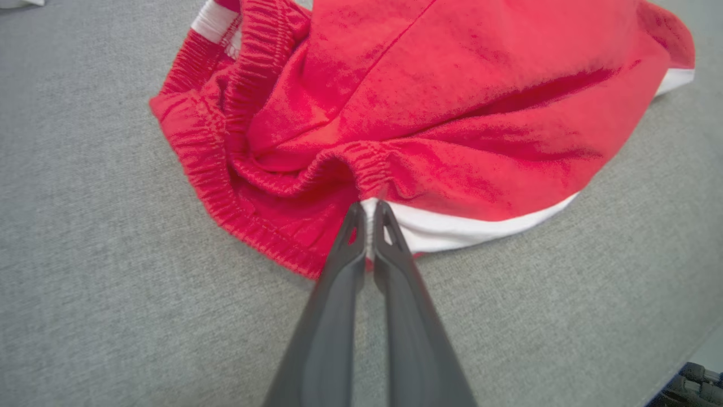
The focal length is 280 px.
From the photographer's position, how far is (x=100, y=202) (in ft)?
0.397

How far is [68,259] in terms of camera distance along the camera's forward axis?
0.110 metres

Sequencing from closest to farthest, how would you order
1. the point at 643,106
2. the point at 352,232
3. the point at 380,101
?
the point at 352,232 < the point at 380,101 < the point at 643,106

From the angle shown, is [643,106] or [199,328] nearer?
[199,328]

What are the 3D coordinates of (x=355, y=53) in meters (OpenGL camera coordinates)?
(-0.003, 0.061, -0.119)

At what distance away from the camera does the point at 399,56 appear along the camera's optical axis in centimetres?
12.2

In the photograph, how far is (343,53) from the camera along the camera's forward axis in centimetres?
11.8

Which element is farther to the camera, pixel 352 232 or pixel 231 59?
pixel 231 59

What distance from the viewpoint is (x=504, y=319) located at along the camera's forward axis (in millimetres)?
122

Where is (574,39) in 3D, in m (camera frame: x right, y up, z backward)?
(0.113, 0.083, -0.142)

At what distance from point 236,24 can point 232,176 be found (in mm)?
74

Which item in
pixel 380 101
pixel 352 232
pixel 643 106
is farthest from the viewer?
pixel 643 106

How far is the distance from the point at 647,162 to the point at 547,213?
0.089 metres

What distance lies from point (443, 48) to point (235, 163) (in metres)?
0.107

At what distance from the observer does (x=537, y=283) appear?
0.420ft

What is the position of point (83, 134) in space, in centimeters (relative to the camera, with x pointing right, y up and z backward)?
(-14.3, 3.0, -13.4)

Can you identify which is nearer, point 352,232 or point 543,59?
point 352,232

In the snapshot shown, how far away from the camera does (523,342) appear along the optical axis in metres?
0.119

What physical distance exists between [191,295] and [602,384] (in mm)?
183

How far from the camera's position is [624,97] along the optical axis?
14.9 cm

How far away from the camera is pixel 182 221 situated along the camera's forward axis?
122 millimetres

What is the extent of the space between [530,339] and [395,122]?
0.113m

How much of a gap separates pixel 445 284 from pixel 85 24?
27.9cm
